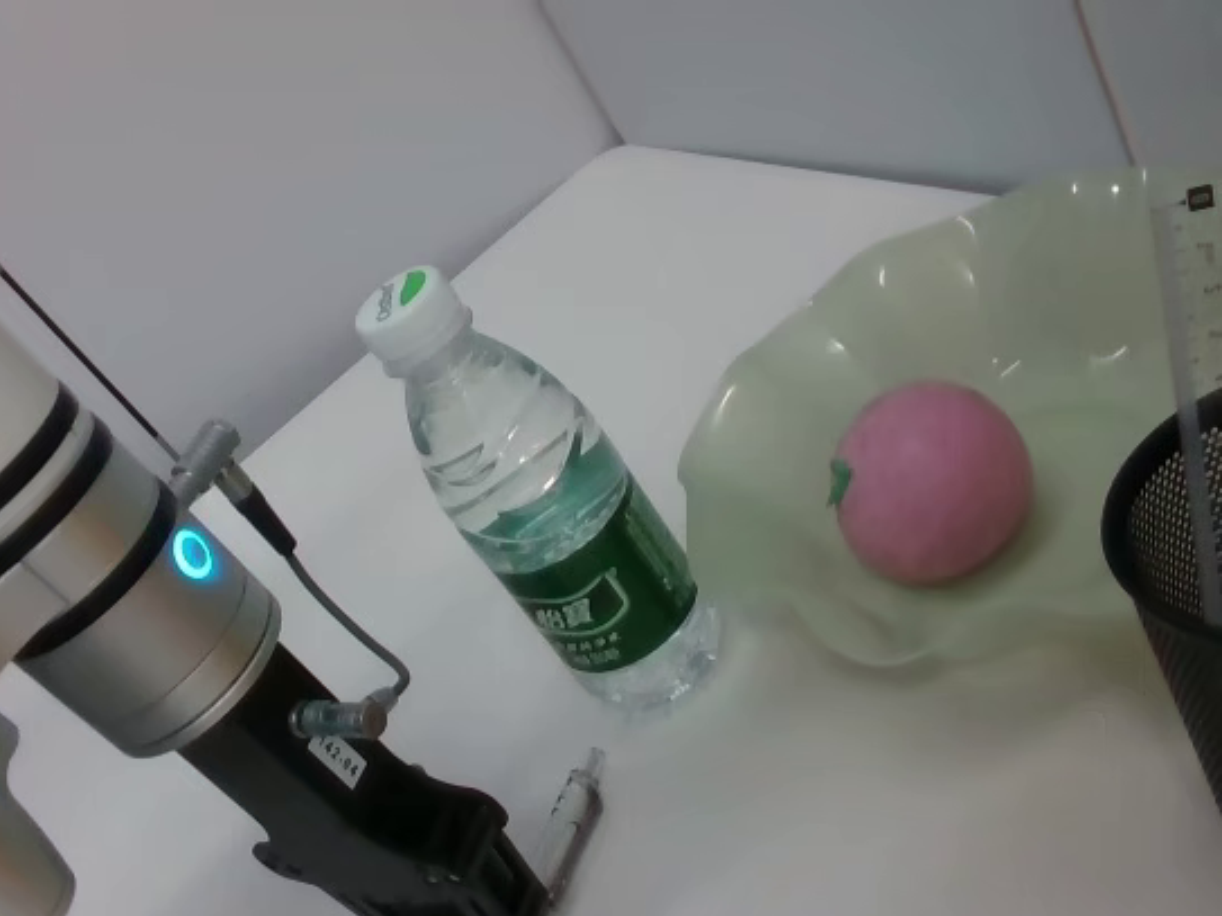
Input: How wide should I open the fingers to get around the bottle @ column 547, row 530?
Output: 5.8 cm
